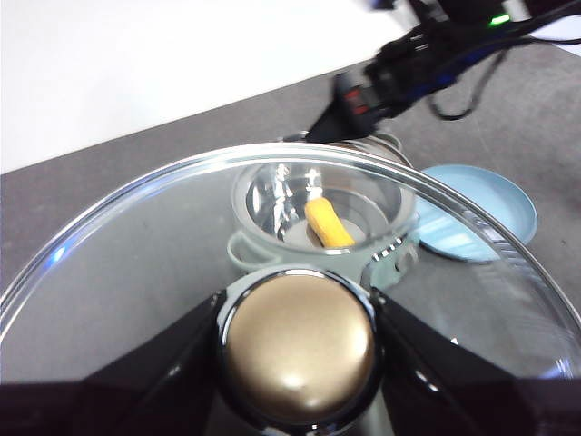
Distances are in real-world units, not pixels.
Between point (x=293, y=326) and point (x=408, y=291), the distance is 0.475 m.
The straight-line distance between point (x=270, y=59) and point (x=258, y=106) is 0.110 m.
Compared with point (x=284, y=330), point (x=270, y=59) is farther from the lens by 0.822 m.
The vector from point (x=284, y=330) to point (x=445, y=365) has a length of 0.037 m.
Checking point (x=445, y=365) against point (x=515, y=98), the one with less depth is point (x=445, y=365).
The depth of point (x=408, y=291) is 0.546 m.
